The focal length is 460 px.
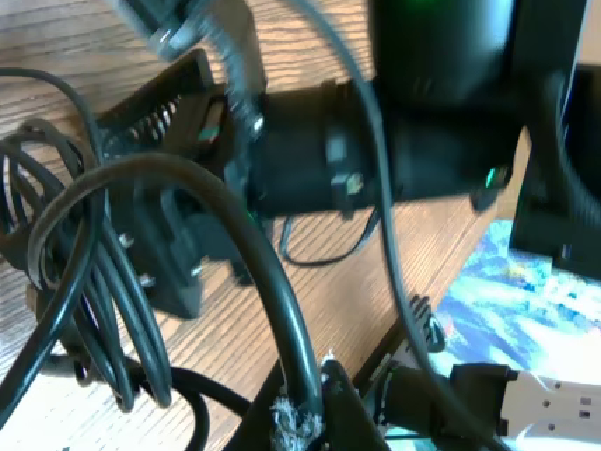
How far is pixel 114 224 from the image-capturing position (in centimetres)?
15.9

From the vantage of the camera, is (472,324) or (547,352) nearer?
(547,352)

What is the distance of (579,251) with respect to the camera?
165mm

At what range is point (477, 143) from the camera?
177mm

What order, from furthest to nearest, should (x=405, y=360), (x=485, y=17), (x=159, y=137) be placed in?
1. (x=405, y=360)
2. (x=159, y=137)
3. (x=485, y=17)

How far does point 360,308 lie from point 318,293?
8.3 centimetres

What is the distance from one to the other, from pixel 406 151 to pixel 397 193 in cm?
1.9

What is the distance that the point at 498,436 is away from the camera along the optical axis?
374mm

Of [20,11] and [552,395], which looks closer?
[20,11]

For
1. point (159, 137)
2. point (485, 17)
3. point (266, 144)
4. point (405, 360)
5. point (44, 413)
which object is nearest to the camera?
point (485, 17)

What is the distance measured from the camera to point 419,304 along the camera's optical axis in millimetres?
588

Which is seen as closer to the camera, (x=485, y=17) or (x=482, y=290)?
(x=485, y=17)

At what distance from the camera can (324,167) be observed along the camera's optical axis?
0.183 meters

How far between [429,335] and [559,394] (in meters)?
0.245

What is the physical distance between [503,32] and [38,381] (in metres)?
0.272

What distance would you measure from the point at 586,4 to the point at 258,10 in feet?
0.908

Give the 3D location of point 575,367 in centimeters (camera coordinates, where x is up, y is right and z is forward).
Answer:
(-30.8, 59.4, 96.2)

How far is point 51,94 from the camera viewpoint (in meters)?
0.244

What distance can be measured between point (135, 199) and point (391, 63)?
3.97 inches

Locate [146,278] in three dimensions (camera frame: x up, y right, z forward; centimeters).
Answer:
(-2.0, -5.8, 17.5)

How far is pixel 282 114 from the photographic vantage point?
0.609ft

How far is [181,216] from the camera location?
15.9cm

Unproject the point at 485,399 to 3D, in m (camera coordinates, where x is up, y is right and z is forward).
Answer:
(-0.152, 0.162, 0.392)
